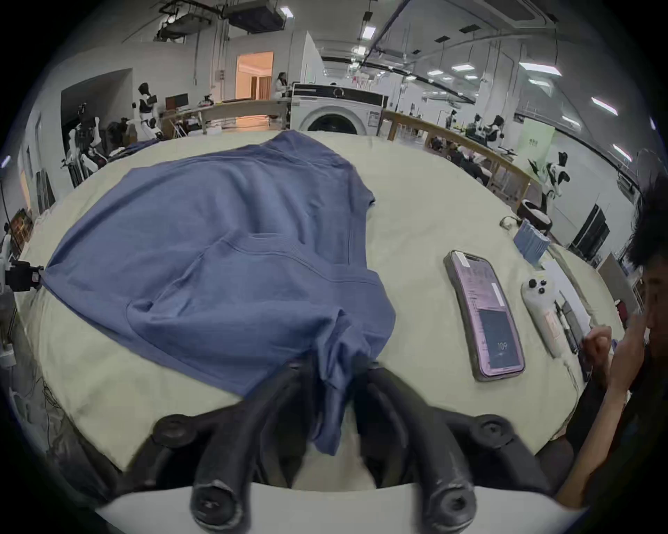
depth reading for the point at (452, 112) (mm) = 4057
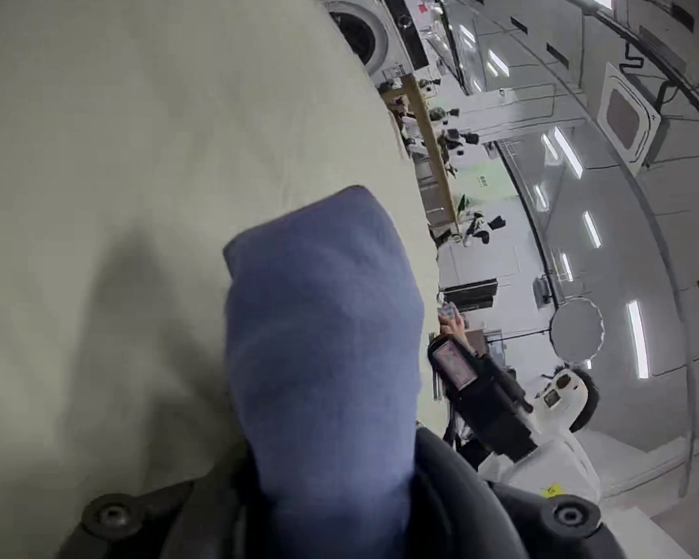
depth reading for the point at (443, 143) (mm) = 2178
